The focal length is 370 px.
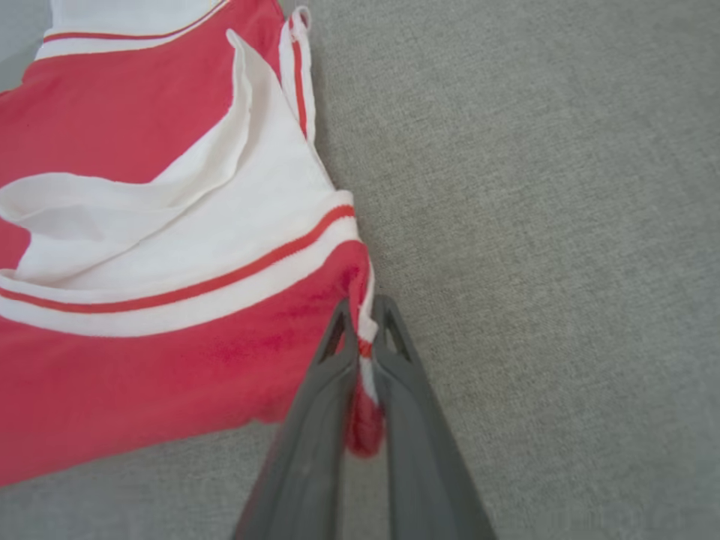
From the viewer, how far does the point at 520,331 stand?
0.120 metres

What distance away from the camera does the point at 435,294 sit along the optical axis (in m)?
0.129

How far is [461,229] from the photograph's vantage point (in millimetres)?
135

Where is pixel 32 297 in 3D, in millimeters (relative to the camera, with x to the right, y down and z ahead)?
(-141, 12, 160)

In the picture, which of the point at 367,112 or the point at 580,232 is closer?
the point at 580,232

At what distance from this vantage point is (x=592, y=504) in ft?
0.337

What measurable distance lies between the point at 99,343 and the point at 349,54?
167mm

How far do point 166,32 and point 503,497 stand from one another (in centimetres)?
27.3

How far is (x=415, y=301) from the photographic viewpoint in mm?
130

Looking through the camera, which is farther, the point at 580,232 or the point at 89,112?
the point at 89,112

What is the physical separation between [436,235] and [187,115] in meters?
0.134

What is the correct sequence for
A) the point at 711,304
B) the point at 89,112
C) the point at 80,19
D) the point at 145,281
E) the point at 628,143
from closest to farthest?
1. the point at 711,304
2. the point at 628,143
3. the point at 145,281
4. the point at 89,112
5. the point at 80,19

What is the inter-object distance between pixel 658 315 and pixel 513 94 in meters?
0.101

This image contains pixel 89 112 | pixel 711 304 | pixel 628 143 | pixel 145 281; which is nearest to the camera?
pixel 711 304

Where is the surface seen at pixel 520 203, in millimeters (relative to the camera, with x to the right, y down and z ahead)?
(59, -25, 133)

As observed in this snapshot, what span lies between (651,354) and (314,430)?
0.112 metres

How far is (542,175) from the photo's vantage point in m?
0.135

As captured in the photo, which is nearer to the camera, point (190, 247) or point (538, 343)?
point (538, 343)

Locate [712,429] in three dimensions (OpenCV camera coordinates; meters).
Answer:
(0.109, 0.049, 0.100)

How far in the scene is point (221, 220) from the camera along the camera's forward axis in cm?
15.5

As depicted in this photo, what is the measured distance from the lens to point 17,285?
16.2 centimetres

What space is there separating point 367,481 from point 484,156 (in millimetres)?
127

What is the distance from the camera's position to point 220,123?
0.162 meters
